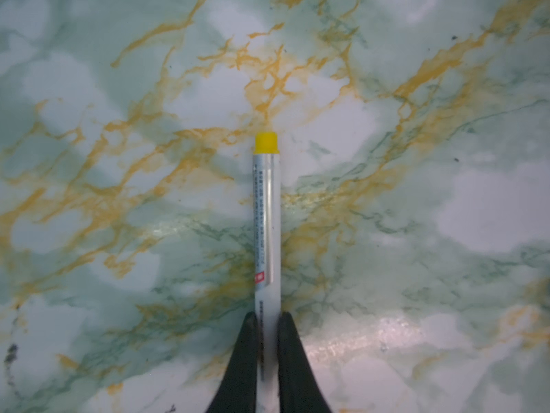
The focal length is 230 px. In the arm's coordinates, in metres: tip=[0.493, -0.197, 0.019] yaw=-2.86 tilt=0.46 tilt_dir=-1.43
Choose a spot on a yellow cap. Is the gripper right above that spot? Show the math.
Yellow cap: at (267, 138)
Going straight down, the gripper lands at: (264, 318)
Gap right in the picture: about 0.001 m
Gap up in the picture: about 0.071 m
Picture right, in the arm's axes = (cos(yaw), sin(yaw)) = (cos(-2.86), sin(-2.86)) = (-0.961, -0.278)
Picture up, in the arm's axes = (-sin(yaw), cos(yaw)) = (0.278, -0.961)
Move = gap right * picture right + gap up * picture up = 0.001 * (-0.961, -0.278) + 0.071 * (0.278, -0.961) = (0.019, -0.069) m
Goal = tip + move = (0.493, -0.197) + (0.019, -0.069) = (0.512, -0.266) m
Length of the move = sqrt(0.019^2 + (-0.069)^2) = 0.072 m
Lined up (within 0.02 m)? 0.072 >= 0.02, so no
